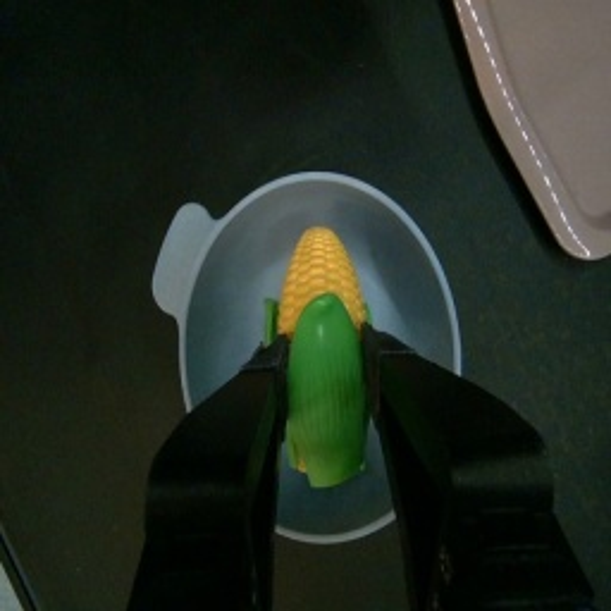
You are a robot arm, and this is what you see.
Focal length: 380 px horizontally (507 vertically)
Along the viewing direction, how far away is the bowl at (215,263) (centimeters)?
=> 17.0 centimeters
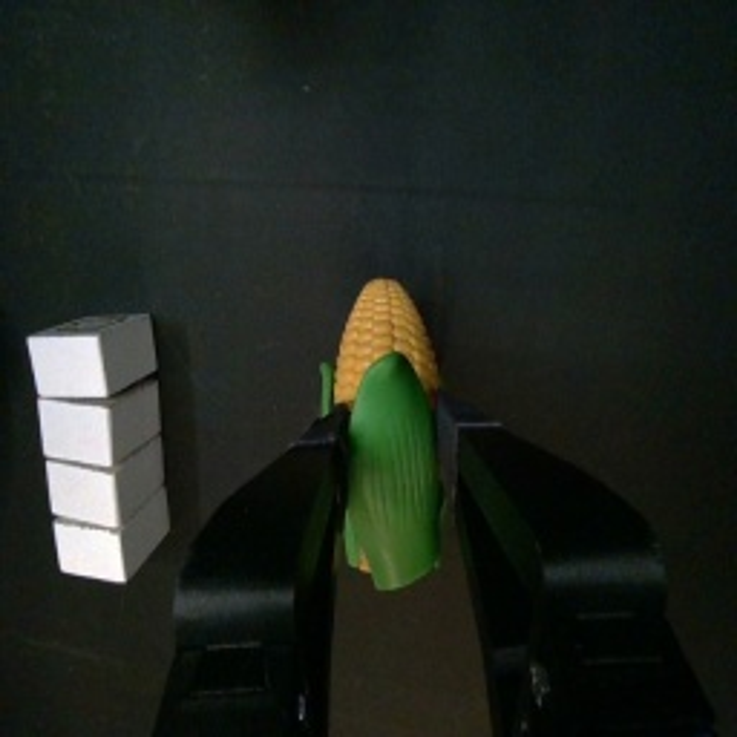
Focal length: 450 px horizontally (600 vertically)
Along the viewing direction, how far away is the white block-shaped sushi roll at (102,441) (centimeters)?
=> 19.6 centimeters
